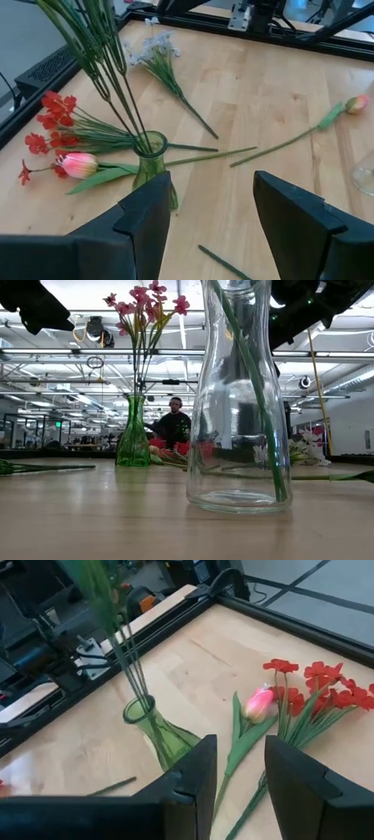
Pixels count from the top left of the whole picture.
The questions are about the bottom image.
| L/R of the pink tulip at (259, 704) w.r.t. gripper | right |
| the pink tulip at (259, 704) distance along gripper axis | 20.9 cm |
